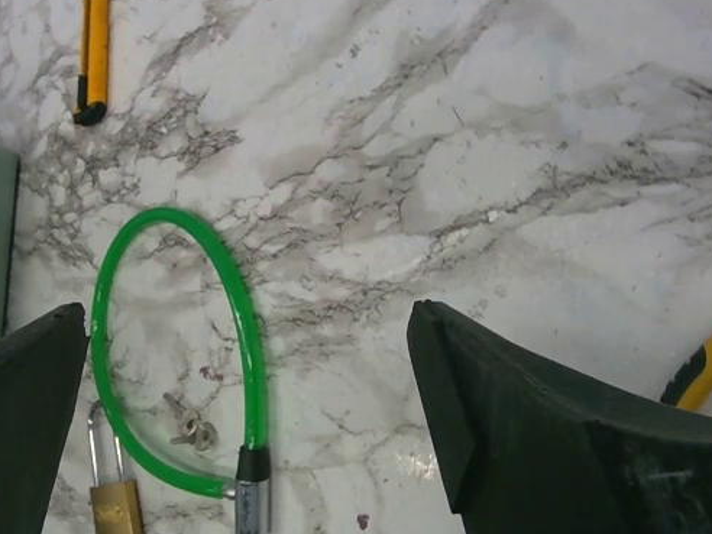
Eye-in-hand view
(1) how far sideways is the key seen at (185, 420) from the tool tip
Report lengths in m. Round it.
Solution: left 0.06 m
(2) If I'm looking through this camera, how far away is the key seen at (185, 420) in m? Round it.
Solution: 0.42 m
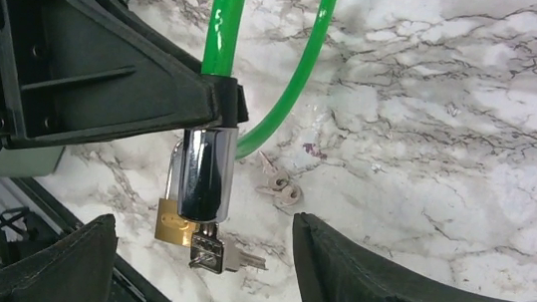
(3) If I'm looking through this camera, how far away is the small silvery key seen at (208, 250) in m? Round it.
Solution: 0.16 m
